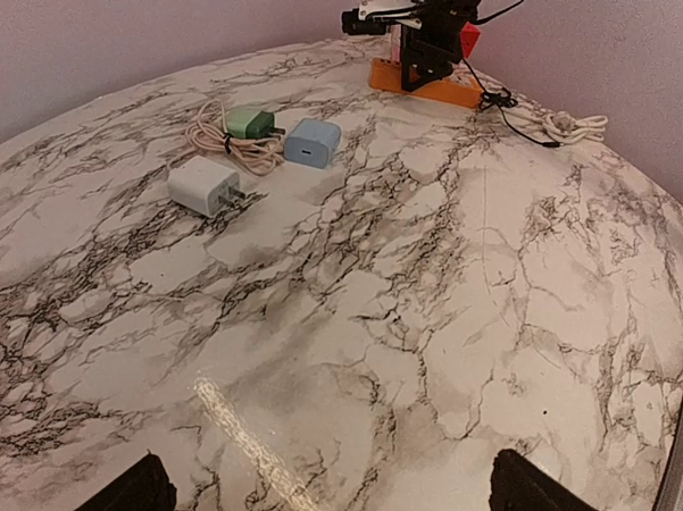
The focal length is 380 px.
Q: If x increases rightward in the image, is the image x of the blue charger at [313, 142] minus the image x of the white charger at [201, 184] negative or positive?
A: positive
Q: If the arm jogs its gripper a bit to the right in the camera image, does that move it toward or away from the white charger at [201, 184]?
A: away from
